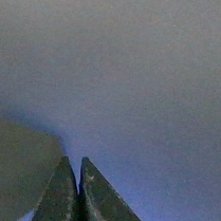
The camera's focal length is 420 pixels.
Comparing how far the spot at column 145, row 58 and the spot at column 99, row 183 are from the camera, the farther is the spot at column 145, row 58.
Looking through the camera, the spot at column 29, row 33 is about 0.096 metres away.
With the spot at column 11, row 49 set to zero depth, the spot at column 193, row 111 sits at 0.037 metres.
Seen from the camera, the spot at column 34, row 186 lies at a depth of 0.101 metres.
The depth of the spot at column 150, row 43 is 0.119 metres.
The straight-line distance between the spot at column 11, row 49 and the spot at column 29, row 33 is 0.006 metres.
